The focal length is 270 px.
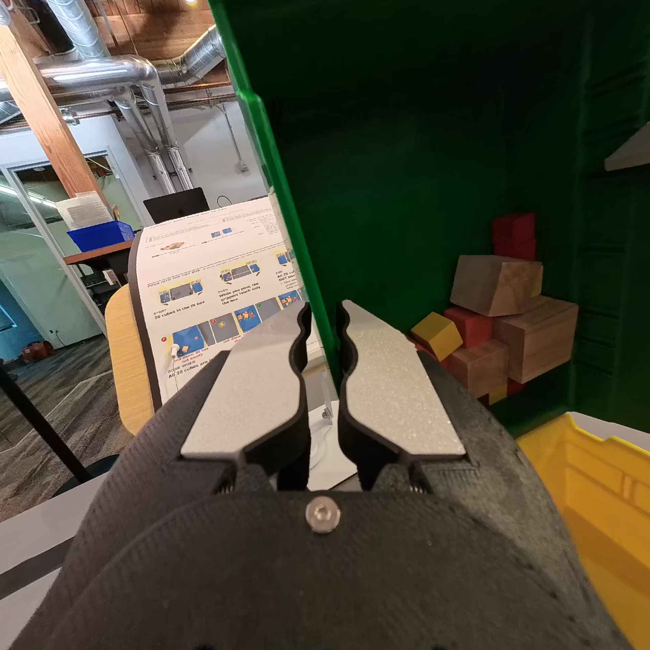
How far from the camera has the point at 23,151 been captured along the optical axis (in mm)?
2761

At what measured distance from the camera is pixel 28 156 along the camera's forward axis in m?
2.786

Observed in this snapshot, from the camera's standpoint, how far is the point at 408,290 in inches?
8.27

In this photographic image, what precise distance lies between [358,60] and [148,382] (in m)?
0.365

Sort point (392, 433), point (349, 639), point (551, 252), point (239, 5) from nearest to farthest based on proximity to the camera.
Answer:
point (349, 639) → point (392, 433) → point (239, 5) → point (551, 252)

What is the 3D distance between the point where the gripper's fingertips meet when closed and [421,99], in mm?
154

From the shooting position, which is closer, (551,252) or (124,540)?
(124,540)

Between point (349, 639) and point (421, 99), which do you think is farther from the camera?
point (421, 99)

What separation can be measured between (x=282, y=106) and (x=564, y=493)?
40.4cm

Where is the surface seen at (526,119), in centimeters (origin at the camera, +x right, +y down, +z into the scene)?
(13.7, -13.9, 18.5)

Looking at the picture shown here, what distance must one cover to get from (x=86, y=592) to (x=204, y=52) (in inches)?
148.91

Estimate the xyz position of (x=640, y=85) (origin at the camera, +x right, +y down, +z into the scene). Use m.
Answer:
(0.161, -0.123, 0.140)

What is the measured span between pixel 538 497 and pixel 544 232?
21.2cm

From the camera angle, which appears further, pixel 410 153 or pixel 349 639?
pixel 410 153

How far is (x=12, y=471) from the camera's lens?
6.532ft

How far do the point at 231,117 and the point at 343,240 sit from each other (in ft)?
16.231

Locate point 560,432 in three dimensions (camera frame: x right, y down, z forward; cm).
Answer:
(22.0, 10.1, 25.5)

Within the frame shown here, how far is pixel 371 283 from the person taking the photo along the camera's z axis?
0.660 ft

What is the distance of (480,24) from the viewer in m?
0.136

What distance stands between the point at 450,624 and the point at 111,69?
11.005 feet

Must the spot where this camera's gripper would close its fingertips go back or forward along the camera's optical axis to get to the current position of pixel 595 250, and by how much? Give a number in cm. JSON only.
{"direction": "forward", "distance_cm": 3.4}

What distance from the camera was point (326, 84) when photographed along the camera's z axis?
145mm

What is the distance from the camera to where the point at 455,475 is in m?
0.059

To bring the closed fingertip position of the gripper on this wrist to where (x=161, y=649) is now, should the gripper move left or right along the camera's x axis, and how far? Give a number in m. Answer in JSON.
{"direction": "left", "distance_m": 0.022}

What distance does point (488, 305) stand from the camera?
0.194 m

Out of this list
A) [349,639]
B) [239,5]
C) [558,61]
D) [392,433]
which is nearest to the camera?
[349,639]

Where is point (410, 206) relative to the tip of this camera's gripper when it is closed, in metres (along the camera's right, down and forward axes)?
(0.060, -0.074, 0.051)
